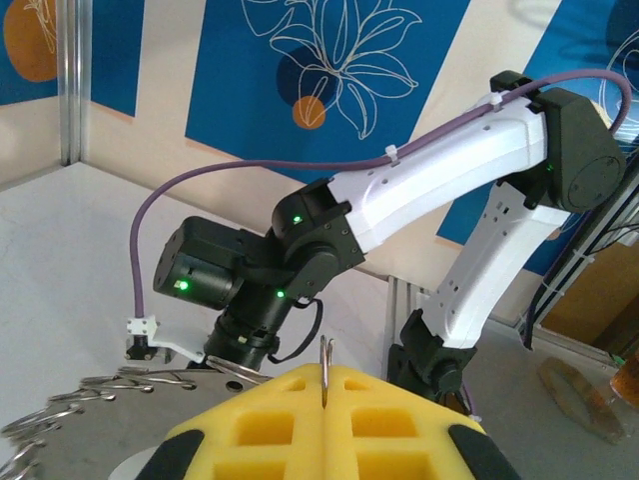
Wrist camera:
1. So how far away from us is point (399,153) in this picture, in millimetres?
336 millimetres
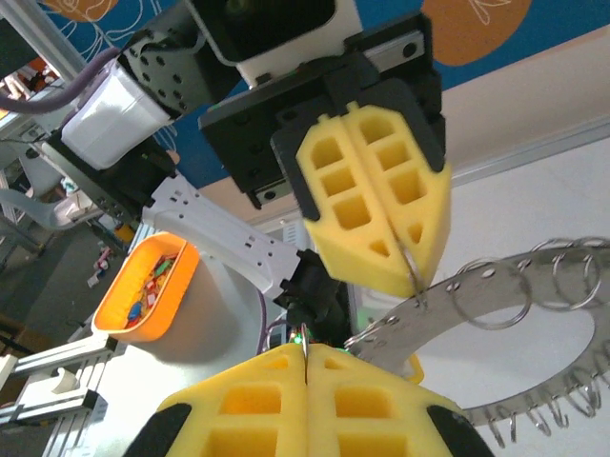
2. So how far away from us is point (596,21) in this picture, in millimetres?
570 millimetres
